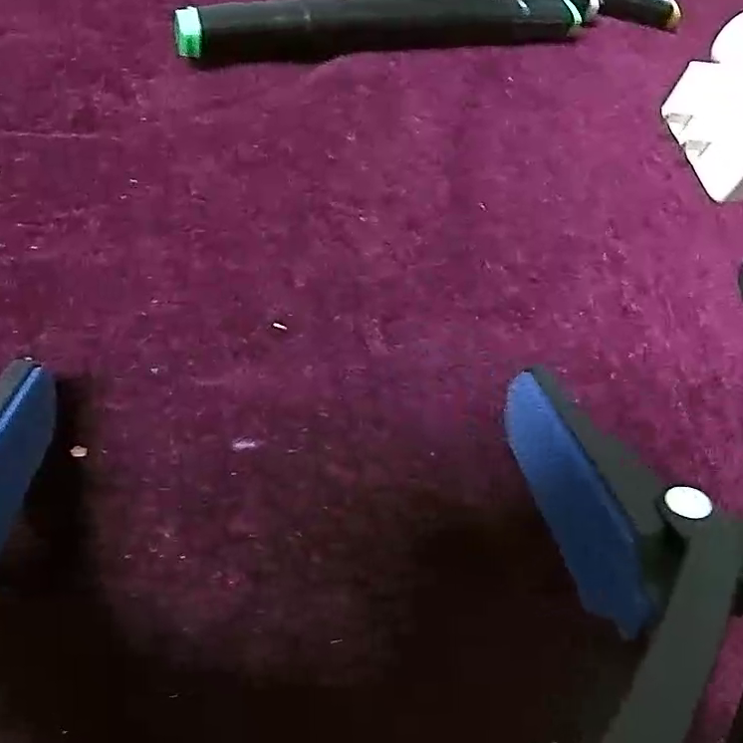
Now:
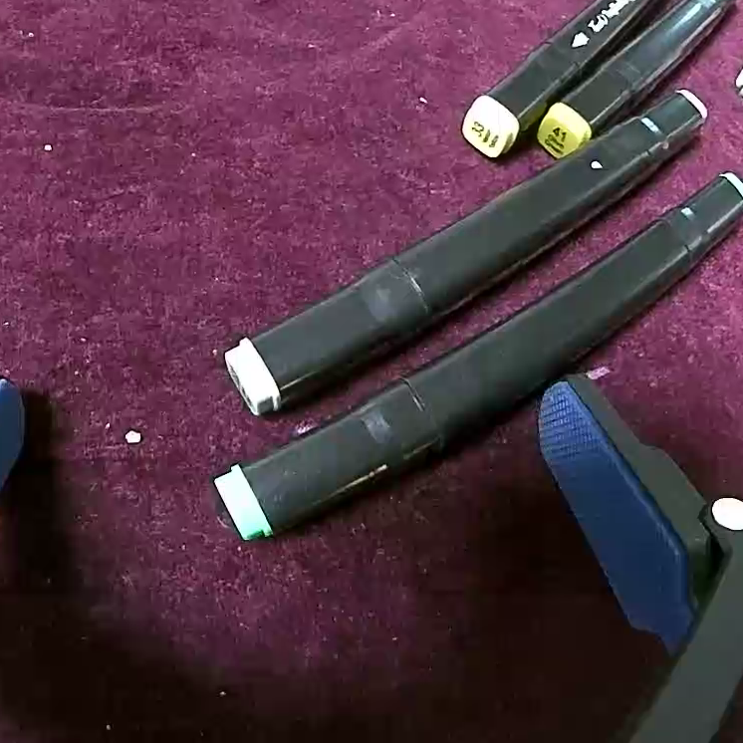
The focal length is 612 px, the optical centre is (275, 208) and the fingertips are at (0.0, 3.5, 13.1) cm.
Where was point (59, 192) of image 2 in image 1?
[5, 214]
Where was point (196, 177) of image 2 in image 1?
[138, 203]
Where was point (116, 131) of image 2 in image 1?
[61, 156]
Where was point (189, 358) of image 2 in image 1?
[130, 375]
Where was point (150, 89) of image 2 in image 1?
[94, 115]
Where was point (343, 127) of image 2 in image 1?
[276, 157]
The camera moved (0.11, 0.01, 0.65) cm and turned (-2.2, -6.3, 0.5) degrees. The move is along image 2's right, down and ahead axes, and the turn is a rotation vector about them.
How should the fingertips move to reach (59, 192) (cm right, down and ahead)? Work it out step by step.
Match in image 1: (5, 214)
Lens distortion: too large to triangulate
Estimated depth ≈ 13.8 cm
Right of the camera ≈ -5.1 cm
Down from the camera ≈ -0.4 cm
From the fingertips = (right, down, depth) - fingertips = (-5.1, -0.4, 13.8) - (0.0, 3.5, 13.1) = (-5.1, -3.9, 0.7) cm
Between the fingers? no
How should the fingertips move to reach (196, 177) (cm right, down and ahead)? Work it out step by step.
Match in image 1: (138, 203)
Lens distortion: too large to triangulate
Estimated depth ≈ 14.1 cm
Right of the camera = (x - centre x) · depth / focal length = (196 - 275) · 14.1 / 612 = -1.8 cm
Down from the camera = (y - centre y) · depth / focal length = (177 - 208) · 14.1 / 612 = -0.7 cm
From the fingertips = (right, down, depth) - fingertips = (-1.8, -0.7, 14.1) - (0.0, 3.5, 13.1) = (-1.8, -4.2, 1.0) cm
Between the fingers? no
